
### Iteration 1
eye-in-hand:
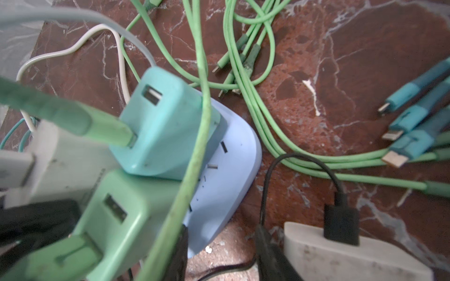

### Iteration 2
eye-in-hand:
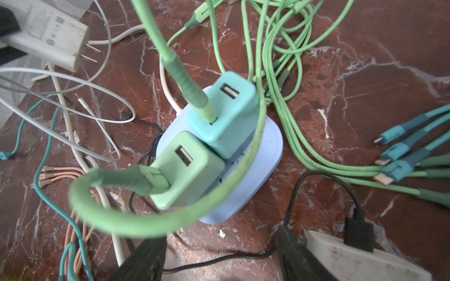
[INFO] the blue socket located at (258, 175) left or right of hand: right

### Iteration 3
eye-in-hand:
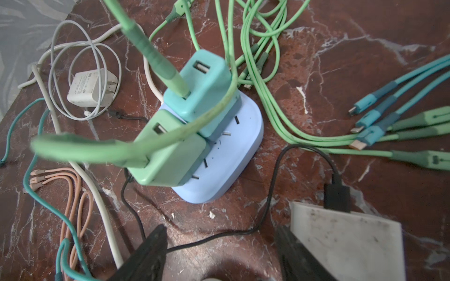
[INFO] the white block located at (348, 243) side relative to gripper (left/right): right
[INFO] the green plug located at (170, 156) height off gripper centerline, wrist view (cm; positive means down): -4

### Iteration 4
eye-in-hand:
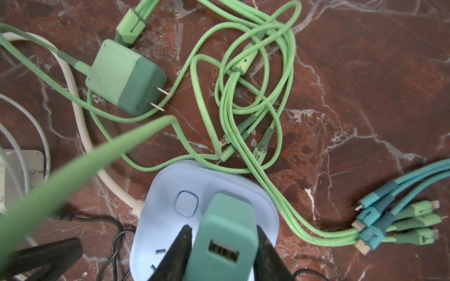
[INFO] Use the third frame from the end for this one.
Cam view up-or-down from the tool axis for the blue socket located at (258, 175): up
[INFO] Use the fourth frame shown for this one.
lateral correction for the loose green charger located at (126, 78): left
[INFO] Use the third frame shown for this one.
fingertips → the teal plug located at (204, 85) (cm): 8
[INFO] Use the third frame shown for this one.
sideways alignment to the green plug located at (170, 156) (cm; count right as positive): -3
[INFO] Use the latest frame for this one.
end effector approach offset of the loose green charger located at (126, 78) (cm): 7
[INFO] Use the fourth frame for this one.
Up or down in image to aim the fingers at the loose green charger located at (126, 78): up
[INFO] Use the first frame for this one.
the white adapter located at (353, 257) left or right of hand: right
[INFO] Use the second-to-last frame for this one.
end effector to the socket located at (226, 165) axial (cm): 4
